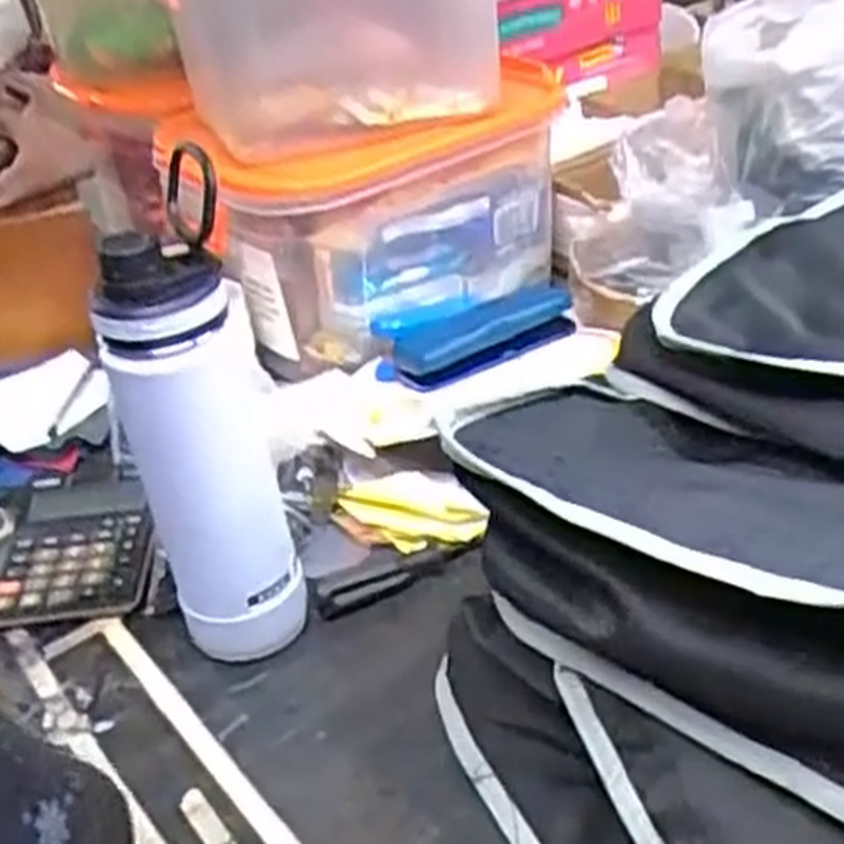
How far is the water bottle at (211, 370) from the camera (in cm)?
63.9
